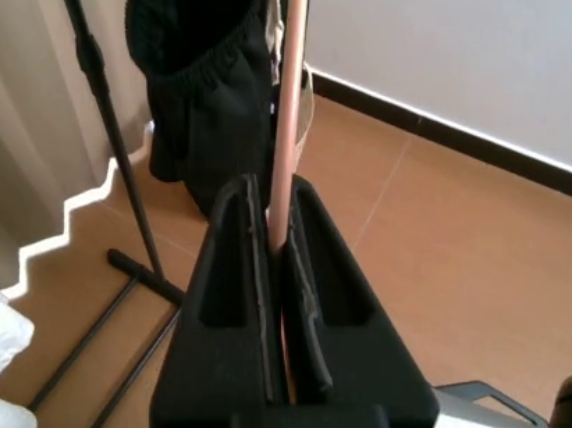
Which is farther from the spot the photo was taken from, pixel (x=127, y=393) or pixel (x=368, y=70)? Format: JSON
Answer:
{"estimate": "pixel (x=368, y=70)"}
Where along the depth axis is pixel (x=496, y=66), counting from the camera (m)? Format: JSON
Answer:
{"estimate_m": 1.40}
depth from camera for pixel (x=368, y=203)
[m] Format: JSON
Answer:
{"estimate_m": 1.50}
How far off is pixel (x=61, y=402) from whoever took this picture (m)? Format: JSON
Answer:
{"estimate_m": 1.06}
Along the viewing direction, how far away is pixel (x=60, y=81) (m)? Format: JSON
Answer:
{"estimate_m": 1.02}
